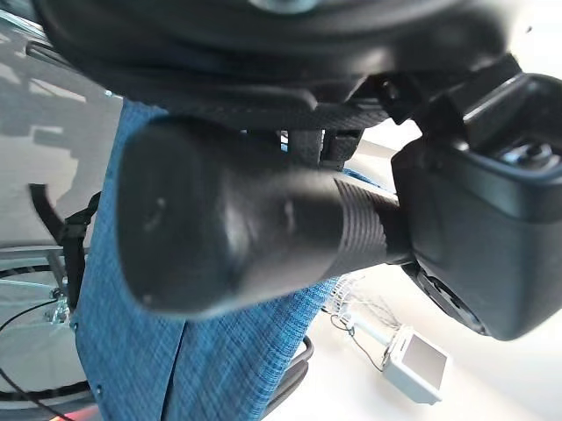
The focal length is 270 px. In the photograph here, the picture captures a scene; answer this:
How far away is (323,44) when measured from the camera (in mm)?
48

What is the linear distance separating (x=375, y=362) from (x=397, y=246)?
3.816 feet

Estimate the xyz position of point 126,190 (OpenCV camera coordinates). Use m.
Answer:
(-0.040, -0.007, 0.064)

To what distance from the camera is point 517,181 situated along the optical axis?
62 mm

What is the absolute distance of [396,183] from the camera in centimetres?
9.5

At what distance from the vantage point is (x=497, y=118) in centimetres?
6.4

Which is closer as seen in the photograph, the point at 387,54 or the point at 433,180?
the point at 387,54

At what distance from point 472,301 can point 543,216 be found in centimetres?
3.9

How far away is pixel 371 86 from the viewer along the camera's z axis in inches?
2.80

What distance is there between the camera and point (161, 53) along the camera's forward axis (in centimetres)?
4.8

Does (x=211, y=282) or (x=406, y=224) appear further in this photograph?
(x=406, y=224)

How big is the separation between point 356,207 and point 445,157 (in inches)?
1.07

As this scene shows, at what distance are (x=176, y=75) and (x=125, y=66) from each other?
0.010 meters

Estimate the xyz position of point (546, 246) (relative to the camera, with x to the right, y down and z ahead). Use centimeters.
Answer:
(6.5, 0.7, 6.8)

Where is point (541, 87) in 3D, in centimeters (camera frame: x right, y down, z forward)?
(6.0, -3.3, 6.4)

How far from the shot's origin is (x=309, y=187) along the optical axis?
2.71 inches

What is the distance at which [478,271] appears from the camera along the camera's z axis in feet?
0.267

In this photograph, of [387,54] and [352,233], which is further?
[352,233]

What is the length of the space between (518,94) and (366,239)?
0.171ft

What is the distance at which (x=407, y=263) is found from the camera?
4.63 inches

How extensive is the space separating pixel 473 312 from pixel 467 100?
74 millimetres
